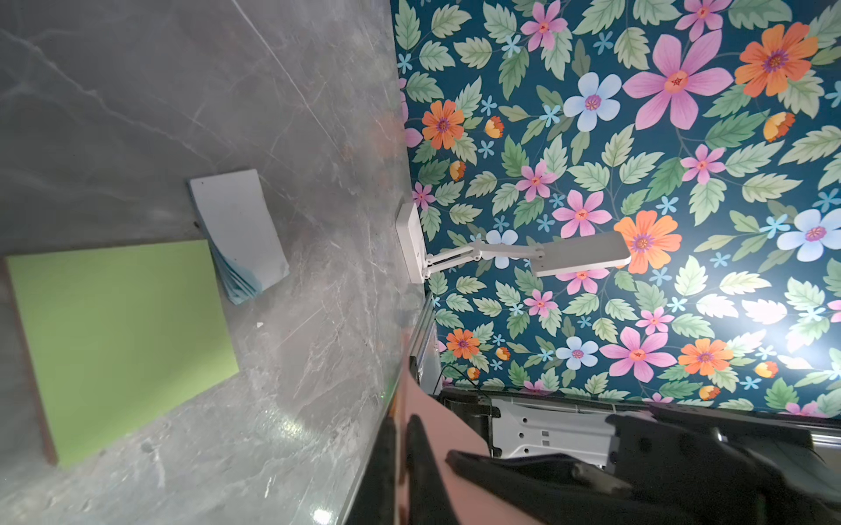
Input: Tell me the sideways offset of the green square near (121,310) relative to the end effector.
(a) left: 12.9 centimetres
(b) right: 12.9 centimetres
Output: (a) left: 12.9 centimetres
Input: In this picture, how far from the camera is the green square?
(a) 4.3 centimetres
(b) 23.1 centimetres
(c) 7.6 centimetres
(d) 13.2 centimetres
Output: (d) 13.2 centimetres
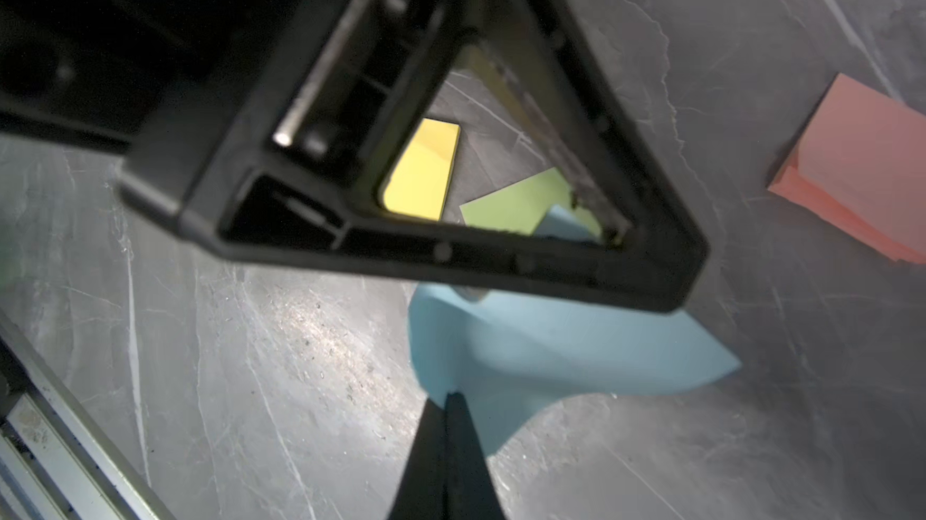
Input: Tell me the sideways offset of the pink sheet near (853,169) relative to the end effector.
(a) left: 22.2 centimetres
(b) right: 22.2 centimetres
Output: (b) right: 22.2 centimetres
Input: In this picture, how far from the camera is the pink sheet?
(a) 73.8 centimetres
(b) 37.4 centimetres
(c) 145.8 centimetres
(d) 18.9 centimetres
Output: (d) 18.9 centimetres
